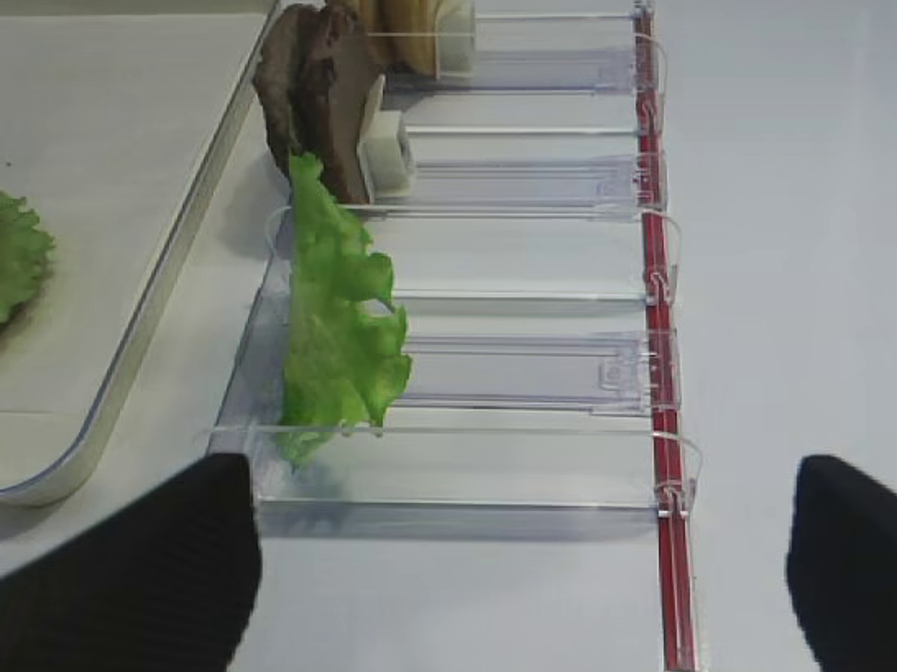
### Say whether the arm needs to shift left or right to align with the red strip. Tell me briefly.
Confirmed: right.

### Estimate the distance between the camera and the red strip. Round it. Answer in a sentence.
I'd estimate 30 centimeters.

